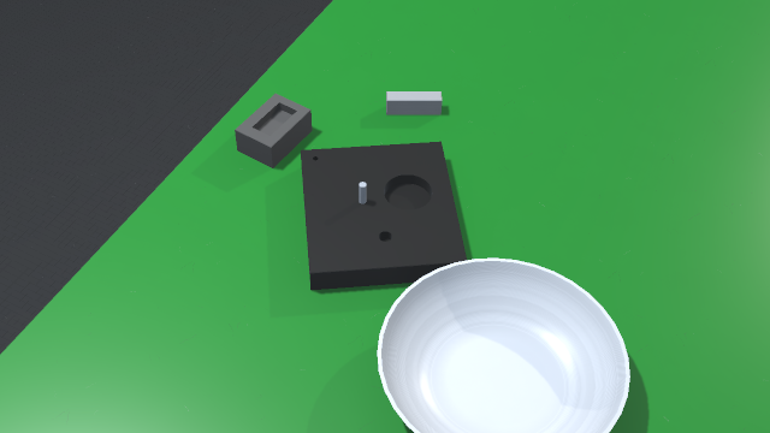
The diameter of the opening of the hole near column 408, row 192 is 4.3 cm.
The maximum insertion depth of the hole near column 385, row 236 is 0.9 cm.
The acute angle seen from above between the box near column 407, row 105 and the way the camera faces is 87°.
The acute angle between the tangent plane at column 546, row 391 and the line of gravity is 90°.
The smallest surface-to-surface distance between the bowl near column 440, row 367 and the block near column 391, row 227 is 1.7 cm.
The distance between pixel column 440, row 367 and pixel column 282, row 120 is 30.0 cm.
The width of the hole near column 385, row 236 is 1.1 cm.
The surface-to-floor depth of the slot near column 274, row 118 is 0.9 cm.
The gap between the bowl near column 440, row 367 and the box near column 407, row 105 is 21.6 cm.
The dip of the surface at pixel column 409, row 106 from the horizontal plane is 88°.
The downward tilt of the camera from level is 48°.
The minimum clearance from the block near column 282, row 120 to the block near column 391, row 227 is 2.1 cm.
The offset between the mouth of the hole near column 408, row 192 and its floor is 1.1 cm.
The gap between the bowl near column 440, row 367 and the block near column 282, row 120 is 20.5 cm.
